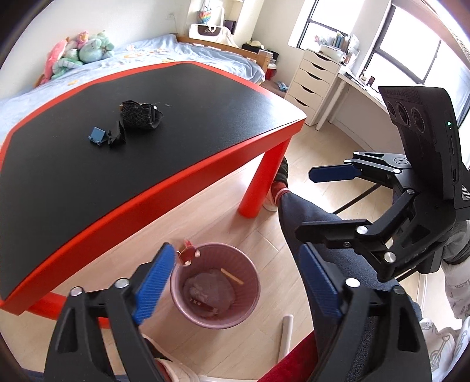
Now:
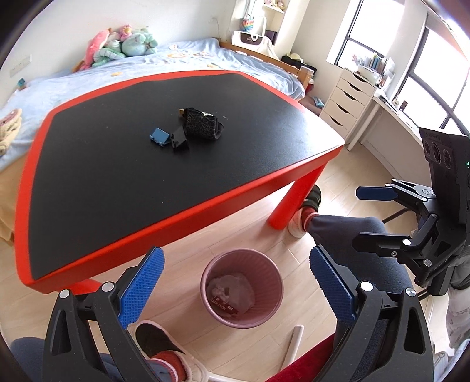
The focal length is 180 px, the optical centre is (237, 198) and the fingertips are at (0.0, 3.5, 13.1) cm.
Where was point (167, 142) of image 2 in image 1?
[104, 140]
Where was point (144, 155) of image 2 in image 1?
[84, 157]
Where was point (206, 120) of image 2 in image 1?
[140, 110]
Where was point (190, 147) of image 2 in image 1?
[127, 141]
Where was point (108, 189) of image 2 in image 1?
[52, 197]
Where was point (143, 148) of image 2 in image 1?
[84, 150]
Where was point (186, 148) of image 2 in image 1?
[122, 142]
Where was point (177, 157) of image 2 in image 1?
[114, 153]
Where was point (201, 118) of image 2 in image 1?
[136, 108]
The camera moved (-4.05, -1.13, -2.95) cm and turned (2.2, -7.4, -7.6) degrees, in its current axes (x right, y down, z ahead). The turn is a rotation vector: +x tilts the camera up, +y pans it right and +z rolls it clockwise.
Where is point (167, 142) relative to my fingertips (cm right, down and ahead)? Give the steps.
In image 1: (104, 140)
Lens distortion: too large to triangulate
Depth: about 24.6 cm
Right of the camera: about -10.4 cm
Down from the camera: about -8.3 cm
Offset = (right, down, depth) - fingertips = (-10.4, -8.3, 24.6) - (0.0, 3.5, 13.1) = (-10.4, -11.8, 11.5) cm
Between the fingers? no
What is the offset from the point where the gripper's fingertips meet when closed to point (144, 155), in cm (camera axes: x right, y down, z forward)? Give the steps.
In image 1: (84, 157)
Lens distortion: too large to triangulate
Depth: about 22.5 cm
Right of the camera: about -13.2 cm
Down from the camera: about -6.1 cm
Offset = (right, down, depth) - fingertips = (-13.2, -6.1, 22.5) - (0.0, 3.5, 13.1) = (-13.2, -9.6, 9.4) cm
Between the fingers? no
